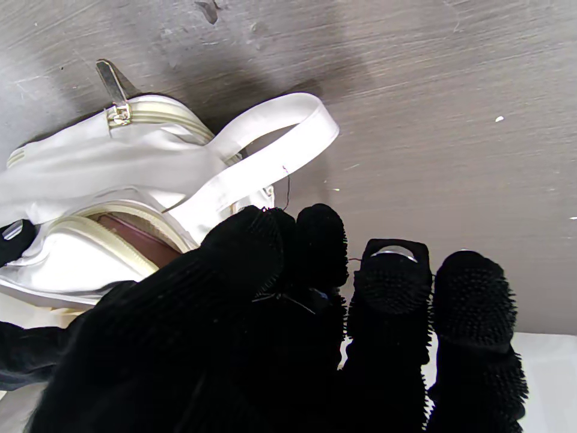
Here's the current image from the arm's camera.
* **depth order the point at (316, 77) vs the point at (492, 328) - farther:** the point at (316, 77)
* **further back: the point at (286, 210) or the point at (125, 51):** the point at (286, 210)
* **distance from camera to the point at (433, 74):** 17 centimetres
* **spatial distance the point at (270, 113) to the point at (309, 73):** 3 centimetres
